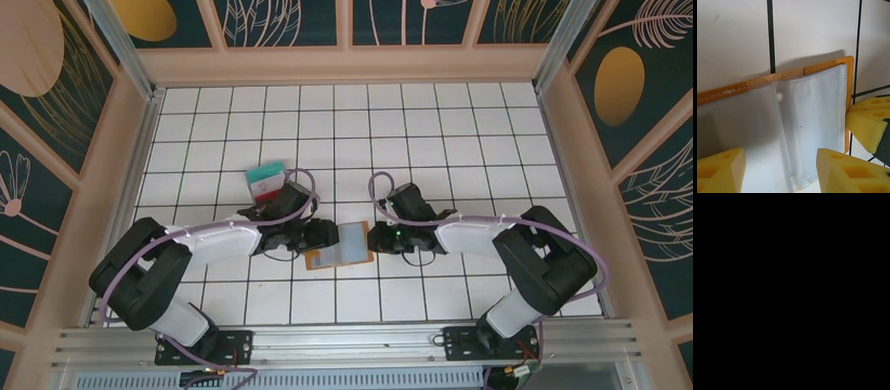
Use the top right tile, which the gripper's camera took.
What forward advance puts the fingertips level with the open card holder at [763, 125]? 12 mm
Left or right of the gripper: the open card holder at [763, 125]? left
